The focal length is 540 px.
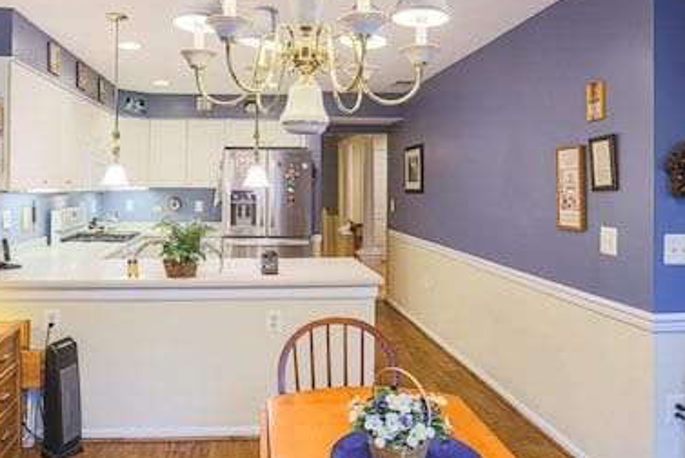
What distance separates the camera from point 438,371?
14.3 feet

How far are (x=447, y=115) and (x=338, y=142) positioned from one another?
4.45 metres

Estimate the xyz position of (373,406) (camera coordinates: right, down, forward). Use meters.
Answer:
(0.08, 0.48, 1.54)

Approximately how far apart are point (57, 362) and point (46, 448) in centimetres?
48

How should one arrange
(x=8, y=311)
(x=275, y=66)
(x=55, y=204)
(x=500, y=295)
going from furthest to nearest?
(x=55, y=204) → (x=500, y=295) → (x=8, y=311) → (x=275, y=66)

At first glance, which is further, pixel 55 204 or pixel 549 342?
pixel 55 204

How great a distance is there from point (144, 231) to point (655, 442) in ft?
16.0

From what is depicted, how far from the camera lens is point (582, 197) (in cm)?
296

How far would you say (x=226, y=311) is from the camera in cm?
310

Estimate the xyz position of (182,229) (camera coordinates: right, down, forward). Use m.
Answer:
(-0.95, 0.00, 3.12)

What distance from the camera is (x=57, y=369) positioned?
2745 mm

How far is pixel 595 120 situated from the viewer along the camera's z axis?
9.33 ft

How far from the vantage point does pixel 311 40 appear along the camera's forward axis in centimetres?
154

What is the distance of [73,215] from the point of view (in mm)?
4898

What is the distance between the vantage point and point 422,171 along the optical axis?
5.44 metres

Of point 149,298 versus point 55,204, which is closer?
point 149,298

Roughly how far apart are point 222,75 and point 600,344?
3.81 meters

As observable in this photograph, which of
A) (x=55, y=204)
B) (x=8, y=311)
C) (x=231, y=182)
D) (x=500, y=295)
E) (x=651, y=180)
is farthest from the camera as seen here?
(x=231, y=182)

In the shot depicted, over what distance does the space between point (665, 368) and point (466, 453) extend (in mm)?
1387

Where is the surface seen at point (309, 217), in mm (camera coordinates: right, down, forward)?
(-372, -141, 5778)

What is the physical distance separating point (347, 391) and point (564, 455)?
1.67 metres

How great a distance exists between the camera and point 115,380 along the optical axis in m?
3.05

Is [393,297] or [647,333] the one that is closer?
[647,333]
